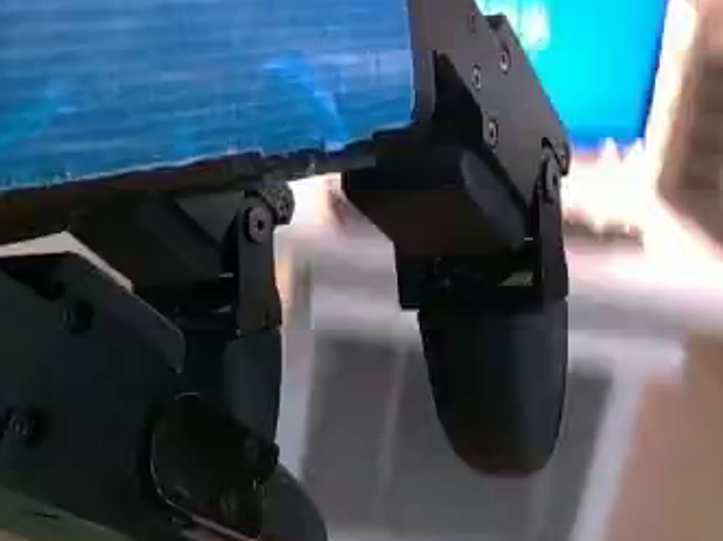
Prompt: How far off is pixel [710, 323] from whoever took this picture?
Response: ~101.2 cm

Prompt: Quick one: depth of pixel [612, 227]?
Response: ~118.6 cm

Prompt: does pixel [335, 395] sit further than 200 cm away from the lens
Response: Nope

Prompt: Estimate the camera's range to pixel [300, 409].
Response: ~144.0 cm

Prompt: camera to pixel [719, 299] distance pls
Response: ~100.4 cm

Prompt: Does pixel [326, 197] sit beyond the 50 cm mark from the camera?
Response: Yep

